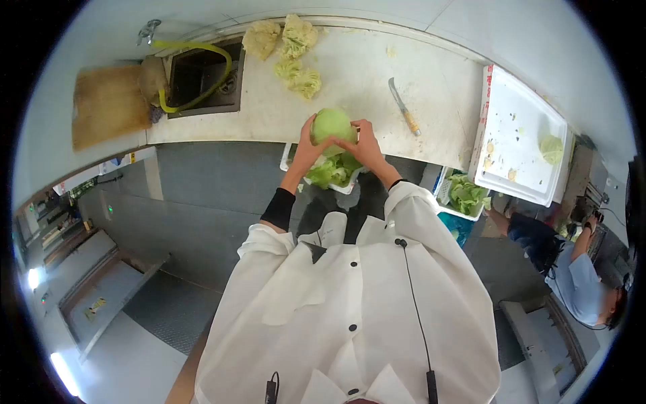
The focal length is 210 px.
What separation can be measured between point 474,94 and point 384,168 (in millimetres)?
493

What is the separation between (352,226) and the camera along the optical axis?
22.17 inches

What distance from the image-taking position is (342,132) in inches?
19.72

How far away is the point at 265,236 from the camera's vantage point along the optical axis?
397 millimetres

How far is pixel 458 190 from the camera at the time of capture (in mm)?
1155

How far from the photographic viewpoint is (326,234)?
21.14 inches

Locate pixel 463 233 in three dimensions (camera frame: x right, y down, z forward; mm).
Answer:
(1100, 207, 1397)

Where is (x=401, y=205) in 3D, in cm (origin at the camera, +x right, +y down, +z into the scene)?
(16.6, -0.5, 44.0)

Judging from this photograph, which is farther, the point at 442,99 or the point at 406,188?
the point at 442,99

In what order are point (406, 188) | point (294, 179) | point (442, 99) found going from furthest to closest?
point (442, 99), point (294, 179), point (406, 188)

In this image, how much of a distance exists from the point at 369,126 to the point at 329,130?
108mm

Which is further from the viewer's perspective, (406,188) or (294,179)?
(294,179)

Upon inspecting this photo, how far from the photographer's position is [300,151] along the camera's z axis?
1.628 feet

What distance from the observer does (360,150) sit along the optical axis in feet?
1.615

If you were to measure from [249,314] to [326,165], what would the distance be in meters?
0.933

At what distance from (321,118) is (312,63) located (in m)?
0.219

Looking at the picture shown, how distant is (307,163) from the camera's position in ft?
1.607

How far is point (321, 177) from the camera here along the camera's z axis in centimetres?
110.2

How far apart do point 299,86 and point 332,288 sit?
54.8 centimetres

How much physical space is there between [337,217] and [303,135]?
0.249 m

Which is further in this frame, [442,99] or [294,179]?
[442,99]

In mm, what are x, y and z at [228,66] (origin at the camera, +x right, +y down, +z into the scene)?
(-415, -598, 653)

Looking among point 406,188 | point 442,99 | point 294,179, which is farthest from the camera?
point 442,99
